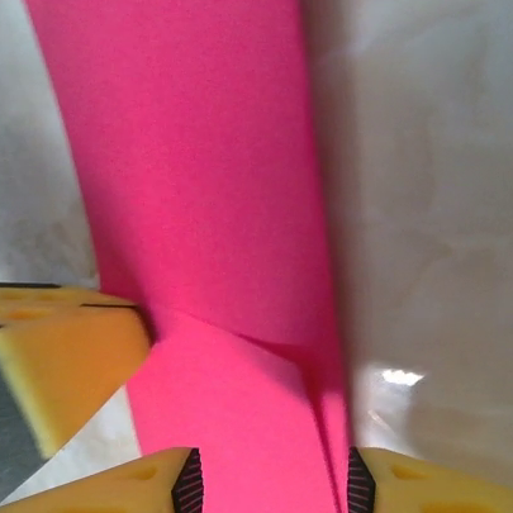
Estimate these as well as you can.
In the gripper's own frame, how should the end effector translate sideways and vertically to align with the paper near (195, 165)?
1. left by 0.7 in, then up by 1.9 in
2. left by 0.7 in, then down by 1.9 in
1. left by 0.7 in, then up by 1.9 in
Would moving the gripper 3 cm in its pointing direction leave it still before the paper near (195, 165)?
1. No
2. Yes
2. Yes
